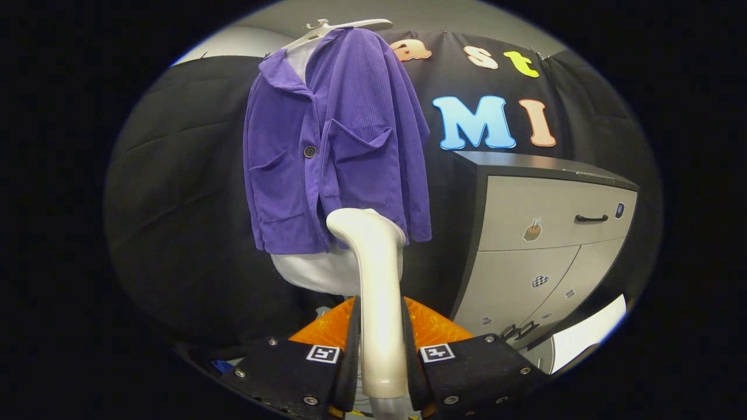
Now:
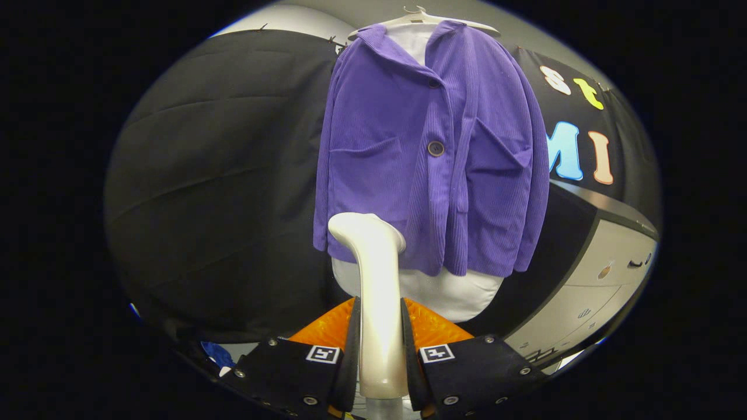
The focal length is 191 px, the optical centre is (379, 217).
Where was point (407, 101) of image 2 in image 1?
[291, 118]
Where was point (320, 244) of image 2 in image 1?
[259, 244]
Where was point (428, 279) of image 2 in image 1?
[335, 259]
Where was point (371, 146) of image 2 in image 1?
[272, 159]
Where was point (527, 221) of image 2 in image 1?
[408, 193]
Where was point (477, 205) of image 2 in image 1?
[349, 188]
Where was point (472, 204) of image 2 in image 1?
[344, 188]
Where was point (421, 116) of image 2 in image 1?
[300, 128]
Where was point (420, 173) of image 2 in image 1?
[303, 173]
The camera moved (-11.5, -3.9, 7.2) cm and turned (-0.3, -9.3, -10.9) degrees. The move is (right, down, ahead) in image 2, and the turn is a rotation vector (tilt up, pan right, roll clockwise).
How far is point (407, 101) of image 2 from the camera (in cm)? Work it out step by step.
In image 1: (291, 118)
Lens distortion: too large to triangulate
Depth by eye: about 23.1 cm
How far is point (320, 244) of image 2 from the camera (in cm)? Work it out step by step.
In image 1: (259, 244)
Lens distortion: too large to triangulate
Depth by eye: about 39.0 cm
